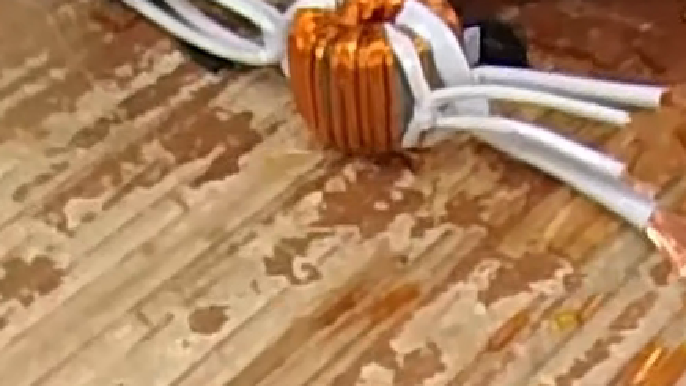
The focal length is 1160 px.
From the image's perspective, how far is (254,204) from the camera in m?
0.574

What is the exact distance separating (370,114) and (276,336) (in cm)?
11.5

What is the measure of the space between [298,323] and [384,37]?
0.137 m

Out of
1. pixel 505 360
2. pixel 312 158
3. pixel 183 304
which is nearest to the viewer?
pixel 505 360

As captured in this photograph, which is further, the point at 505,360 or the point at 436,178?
the point at 436,178

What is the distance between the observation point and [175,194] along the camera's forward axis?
23.05 inches

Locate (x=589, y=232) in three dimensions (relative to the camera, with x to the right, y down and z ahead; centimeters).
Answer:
(11.3, 1.8, 52.7)

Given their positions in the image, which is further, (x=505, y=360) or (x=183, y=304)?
(x=183, y=304)

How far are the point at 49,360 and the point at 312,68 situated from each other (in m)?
0.176

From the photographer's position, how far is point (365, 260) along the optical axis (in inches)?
21.02

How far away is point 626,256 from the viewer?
0.514m

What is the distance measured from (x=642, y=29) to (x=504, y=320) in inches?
8.55

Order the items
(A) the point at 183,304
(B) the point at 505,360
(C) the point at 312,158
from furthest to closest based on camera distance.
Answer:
1. (C) the point at 312,158
2. (A) the point at 183,304
3. (B) the point at 505,360

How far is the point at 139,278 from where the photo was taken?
549 mm

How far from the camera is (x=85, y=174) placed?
605 mm

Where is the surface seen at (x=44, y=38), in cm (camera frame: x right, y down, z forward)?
(-17.2, -8.9, 69.2)

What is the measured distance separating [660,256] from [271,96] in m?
0.229

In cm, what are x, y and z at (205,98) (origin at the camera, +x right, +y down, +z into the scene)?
(-7.4, -5.1, 63.6)

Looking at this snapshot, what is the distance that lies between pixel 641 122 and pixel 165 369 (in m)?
0.258

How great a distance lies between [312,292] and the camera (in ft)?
1.727

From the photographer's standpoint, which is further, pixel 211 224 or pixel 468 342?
pixel 211 224

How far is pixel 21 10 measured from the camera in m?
0.717

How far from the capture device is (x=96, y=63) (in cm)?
66.8
